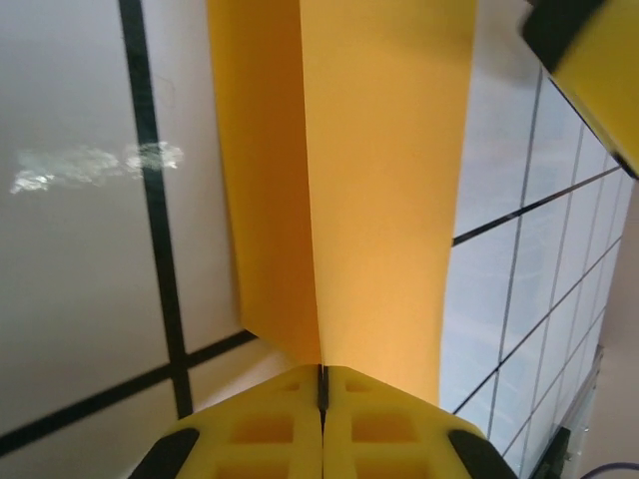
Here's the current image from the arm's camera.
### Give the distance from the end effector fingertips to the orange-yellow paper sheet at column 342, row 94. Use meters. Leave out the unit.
0.071

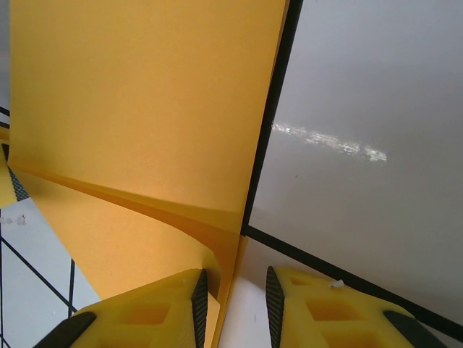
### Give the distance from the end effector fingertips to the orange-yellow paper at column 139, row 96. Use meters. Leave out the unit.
0.071

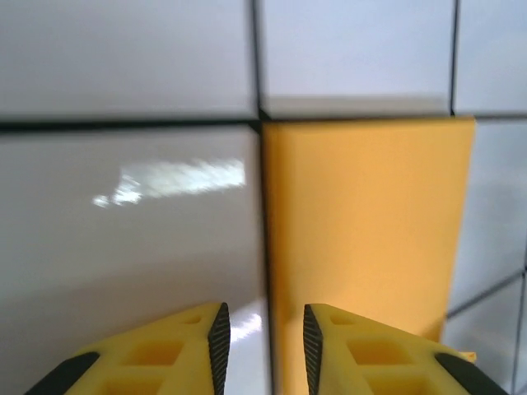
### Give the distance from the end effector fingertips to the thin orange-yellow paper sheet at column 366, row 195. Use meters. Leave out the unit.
0.056

